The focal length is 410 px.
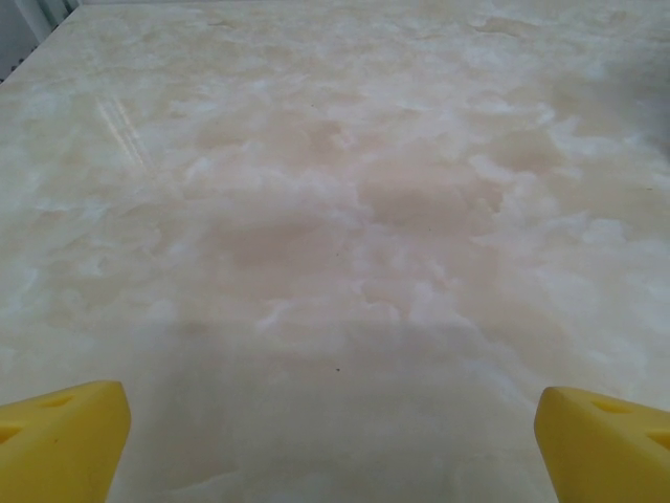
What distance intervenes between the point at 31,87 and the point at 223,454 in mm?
299

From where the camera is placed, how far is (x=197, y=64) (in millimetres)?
297

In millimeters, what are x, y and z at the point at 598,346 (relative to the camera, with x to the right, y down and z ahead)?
(102, 35, 154)

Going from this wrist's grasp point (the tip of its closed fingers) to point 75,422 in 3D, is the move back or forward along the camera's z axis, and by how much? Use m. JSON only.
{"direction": "back", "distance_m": 0.017}

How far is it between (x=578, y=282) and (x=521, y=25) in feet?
0.757

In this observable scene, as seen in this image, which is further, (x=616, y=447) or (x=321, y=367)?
(x=321, y=367)

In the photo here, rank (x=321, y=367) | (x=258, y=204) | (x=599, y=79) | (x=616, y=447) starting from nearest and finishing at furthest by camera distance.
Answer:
(x=616, y=447) < (x=321, y=367) < (x=258, y=204) < (x=599, y=79)

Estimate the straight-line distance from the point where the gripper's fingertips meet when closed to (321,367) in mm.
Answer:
63

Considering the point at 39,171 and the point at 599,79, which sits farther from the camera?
the point at 599,79

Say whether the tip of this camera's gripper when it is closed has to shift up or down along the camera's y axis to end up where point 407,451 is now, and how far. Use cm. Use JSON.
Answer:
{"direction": "down", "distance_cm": 3.1}

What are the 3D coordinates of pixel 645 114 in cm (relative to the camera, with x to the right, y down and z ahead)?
(18.3, -8.1, 23.5)

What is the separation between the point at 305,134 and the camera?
0.241m

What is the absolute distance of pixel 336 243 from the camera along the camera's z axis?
0.191 meters

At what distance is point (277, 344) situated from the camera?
0.162m

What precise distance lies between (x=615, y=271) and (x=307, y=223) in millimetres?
137

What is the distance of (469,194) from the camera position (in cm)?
20.5

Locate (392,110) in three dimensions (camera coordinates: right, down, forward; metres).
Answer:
(0.039, -0.088, 0.251)

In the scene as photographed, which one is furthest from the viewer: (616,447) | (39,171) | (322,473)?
(39,171)

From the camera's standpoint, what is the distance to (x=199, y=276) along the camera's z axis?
184 millimetres

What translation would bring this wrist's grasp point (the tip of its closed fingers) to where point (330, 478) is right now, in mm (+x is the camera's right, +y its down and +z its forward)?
(0, 38, 39)

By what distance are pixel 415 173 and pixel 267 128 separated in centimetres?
9.3

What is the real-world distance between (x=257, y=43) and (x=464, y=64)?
154 millimetres

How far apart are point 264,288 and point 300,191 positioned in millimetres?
60

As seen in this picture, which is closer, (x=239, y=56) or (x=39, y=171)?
(x=39, y=171)

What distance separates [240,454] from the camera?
0.455 feet

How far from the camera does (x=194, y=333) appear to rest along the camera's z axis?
167 mm

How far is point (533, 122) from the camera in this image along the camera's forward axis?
237 mm
